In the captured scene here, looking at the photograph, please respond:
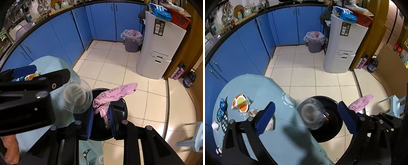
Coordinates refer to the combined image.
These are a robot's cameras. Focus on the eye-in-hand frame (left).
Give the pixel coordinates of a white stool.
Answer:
[197, 136]

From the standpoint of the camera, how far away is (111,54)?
44.54 inches

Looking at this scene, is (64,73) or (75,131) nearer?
(75,131)

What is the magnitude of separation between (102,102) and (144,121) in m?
0.731

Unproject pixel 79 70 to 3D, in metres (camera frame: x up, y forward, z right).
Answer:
(0.164, 1.044, -0.288)

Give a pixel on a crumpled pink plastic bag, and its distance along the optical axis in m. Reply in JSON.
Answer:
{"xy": [111, 97], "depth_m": 0.102}

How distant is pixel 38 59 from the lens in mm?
345

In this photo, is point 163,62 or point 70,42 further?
point 70,42

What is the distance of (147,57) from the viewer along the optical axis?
0.648m

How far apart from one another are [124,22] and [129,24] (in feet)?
0.300

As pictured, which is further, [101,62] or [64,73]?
[101,62]

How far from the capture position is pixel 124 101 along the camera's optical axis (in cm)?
29.4

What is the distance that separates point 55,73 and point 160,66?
876 mm

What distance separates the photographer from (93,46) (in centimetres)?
132.0

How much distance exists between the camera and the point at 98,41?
1377 millimetres

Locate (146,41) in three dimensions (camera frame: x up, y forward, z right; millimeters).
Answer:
(355, 551, 386)

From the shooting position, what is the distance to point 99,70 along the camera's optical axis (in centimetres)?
99.4

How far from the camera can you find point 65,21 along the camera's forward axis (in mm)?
665

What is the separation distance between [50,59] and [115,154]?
83.5 centimetres
